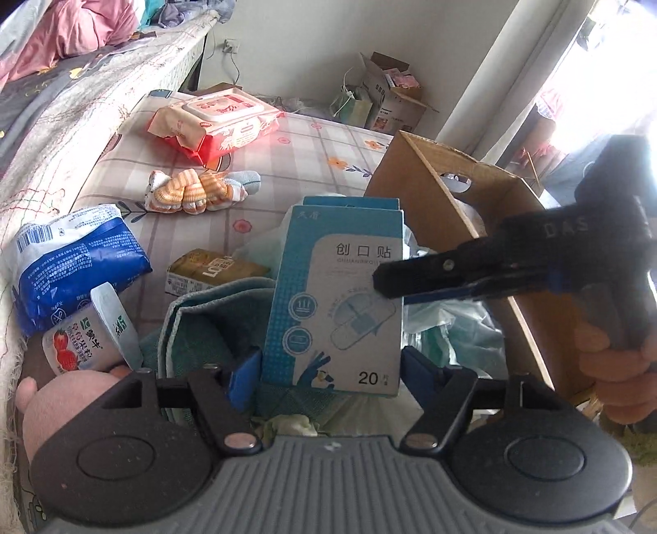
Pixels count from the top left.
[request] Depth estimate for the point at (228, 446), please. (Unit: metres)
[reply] 0.057 m
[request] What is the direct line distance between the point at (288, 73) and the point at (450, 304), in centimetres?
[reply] 193.8 cm
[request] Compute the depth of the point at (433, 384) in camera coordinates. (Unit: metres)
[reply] 0.101 m
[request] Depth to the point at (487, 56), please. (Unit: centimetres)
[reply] 110.5 cm
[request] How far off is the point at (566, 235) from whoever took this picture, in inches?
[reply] 3.9 in
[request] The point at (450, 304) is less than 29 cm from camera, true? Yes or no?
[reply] yes
